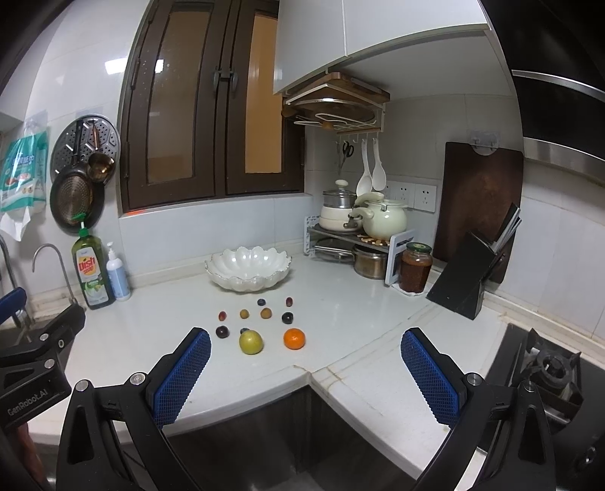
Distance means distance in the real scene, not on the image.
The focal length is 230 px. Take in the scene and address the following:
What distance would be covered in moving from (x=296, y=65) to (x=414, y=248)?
71.3 cm

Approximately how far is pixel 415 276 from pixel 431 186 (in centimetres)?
31.4

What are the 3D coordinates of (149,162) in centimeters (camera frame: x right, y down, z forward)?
(-55.7, -34.6, 63.7)

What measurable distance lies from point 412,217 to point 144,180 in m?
0.972

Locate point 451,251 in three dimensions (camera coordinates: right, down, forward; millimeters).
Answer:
(471, -25, 653)

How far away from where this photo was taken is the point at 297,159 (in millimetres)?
963

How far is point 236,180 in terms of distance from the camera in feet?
2.767

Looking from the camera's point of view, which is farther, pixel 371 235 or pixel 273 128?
pixel 273 128

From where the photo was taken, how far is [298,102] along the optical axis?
0.577 m

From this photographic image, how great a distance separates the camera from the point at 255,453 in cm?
39.9

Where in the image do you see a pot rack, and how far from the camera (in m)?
(359,242), 0.759 m

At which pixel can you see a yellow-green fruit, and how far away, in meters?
(250, 342), 0.423 meters

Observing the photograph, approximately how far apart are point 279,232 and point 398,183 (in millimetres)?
511

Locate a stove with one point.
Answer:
(544, 374)

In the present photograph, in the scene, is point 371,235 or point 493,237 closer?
point 493,237

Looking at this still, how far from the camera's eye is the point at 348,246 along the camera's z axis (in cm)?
100.1

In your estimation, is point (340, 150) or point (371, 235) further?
point (340, 150)

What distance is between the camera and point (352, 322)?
54.9 cm

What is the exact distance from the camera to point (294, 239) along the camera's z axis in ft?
3.296

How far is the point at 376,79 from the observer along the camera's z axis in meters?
0.538
